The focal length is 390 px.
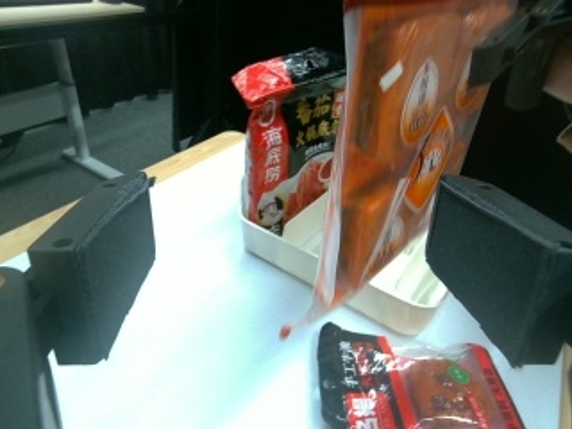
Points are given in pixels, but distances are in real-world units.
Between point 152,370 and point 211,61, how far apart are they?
138.4cm

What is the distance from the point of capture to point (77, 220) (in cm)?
7.7

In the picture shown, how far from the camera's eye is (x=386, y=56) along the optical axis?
143mm

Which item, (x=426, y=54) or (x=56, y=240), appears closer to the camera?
(x=56, y=240)

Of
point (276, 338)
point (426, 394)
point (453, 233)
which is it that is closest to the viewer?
point (453, 233)

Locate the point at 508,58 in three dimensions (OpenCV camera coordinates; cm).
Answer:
(12.1, -8.5, 21.7)

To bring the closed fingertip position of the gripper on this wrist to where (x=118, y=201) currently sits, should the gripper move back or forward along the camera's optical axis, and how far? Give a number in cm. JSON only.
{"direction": "back", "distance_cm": 2.1}

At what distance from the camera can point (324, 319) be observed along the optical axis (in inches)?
14.94

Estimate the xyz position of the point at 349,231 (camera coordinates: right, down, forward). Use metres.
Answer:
(0.031, 0.008, 0.192)

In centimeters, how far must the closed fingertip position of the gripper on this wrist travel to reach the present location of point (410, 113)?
9.1

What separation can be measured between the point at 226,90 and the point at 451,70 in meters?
1.487

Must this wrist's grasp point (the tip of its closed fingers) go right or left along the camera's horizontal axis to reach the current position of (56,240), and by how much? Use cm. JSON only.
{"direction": "left", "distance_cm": 4.2}

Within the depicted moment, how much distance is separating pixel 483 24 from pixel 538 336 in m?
0.179

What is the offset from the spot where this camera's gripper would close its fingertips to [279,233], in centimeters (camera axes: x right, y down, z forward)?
(-0.7, 2.5, 32.7)

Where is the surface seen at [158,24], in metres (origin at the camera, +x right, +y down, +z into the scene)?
(-0.447, -0.665, 1.328)

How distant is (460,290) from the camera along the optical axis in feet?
0.321

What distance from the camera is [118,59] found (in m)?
2.340

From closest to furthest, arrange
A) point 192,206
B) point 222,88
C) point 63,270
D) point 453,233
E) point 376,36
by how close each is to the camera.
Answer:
1. point 63,270
2. point 453,233
3. point 376,36
4. point 192,206
5. point 222,88

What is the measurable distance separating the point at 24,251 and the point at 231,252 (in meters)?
0.240

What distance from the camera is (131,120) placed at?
2.331m

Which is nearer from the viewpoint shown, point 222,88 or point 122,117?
point 222,88

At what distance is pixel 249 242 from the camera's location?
0.431 m

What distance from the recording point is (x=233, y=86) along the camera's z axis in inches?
62.52

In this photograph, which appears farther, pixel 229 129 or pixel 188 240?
pixel 229 129

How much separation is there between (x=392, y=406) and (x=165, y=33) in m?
2.747

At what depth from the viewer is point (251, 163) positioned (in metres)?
0.379

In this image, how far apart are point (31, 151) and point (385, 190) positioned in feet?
7.321
